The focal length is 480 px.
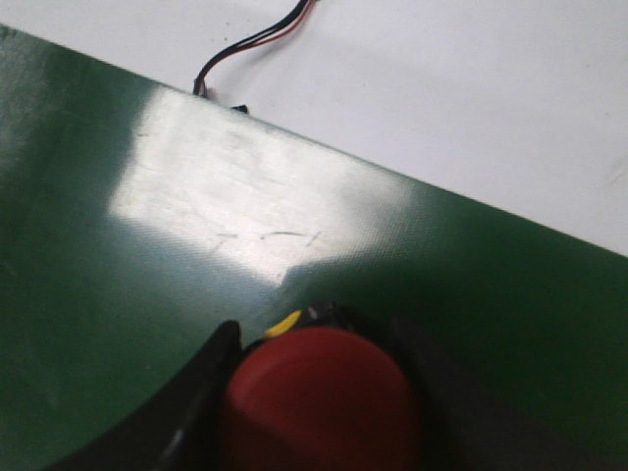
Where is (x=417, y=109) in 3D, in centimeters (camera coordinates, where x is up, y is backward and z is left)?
(5.8, -24.4, -5.4)

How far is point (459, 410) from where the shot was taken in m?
0.074

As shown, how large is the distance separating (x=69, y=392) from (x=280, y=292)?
0.257 feet

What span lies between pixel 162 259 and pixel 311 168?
0.199ft

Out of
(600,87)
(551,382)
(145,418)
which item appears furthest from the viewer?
(600,87)

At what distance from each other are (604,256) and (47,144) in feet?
0.642

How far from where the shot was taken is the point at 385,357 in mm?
90

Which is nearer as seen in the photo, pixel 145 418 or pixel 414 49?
pixel 145 418

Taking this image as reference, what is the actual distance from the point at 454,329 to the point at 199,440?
0.106 metres

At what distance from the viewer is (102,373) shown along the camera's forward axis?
0.540 ft

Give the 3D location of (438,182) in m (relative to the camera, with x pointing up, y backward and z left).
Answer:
(0.021, -0.238, -0.062)

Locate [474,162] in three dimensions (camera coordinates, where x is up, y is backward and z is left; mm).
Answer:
(30, -238, -80)

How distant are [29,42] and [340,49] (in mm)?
141

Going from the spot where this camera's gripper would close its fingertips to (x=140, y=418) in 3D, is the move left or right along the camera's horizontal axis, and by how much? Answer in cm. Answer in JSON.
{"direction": "left", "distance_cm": 2.9}

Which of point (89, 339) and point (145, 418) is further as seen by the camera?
point (89, 339)

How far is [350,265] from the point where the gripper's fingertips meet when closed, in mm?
51

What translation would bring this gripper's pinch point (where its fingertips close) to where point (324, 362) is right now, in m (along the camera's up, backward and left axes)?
(0.008, 0.031, 0.001)

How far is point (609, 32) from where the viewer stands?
0.244m

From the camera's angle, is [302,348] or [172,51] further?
[172,51]

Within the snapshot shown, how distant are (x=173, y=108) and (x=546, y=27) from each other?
192 millimetres

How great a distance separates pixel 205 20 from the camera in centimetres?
25.9

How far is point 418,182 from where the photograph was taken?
0.165m

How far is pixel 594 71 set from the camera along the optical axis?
0.792ft

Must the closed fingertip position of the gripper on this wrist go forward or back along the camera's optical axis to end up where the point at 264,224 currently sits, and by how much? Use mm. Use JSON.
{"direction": "forward", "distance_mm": 51}

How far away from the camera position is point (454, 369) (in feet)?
0.286

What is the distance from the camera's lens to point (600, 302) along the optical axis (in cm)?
15.7

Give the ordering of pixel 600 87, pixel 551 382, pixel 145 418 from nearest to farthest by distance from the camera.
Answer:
pixel 145 418
pixel 551 382
pixel 600 87
